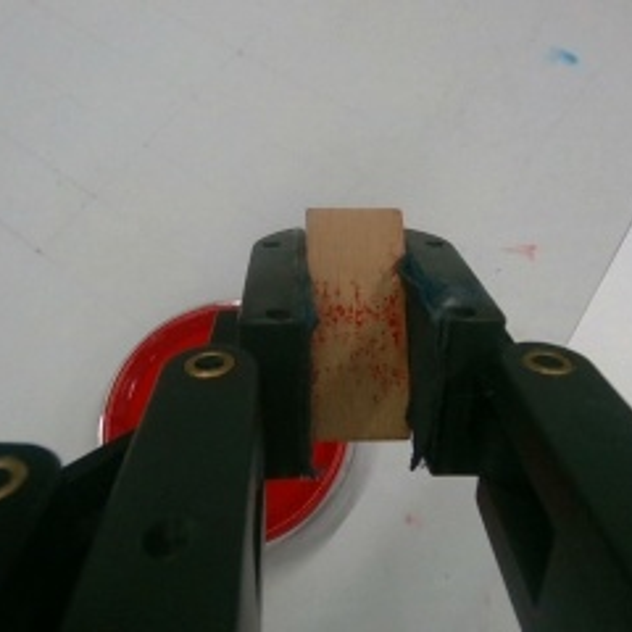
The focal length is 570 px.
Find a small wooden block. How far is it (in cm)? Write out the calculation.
Position in the image: (354, 235)
Endpoints: (354, 210), (360, 437)
Size in the image = √((360 - 354)² + (437 - 210)²) = 227 px
True size ≈ 4.0 cm
Distance = focal length · true size / size in the image = 570 · 4.0 / 227 = 10.0 cm
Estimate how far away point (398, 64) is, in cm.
23.9
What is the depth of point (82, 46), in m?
0.251
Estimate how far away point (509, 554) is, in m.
0.076
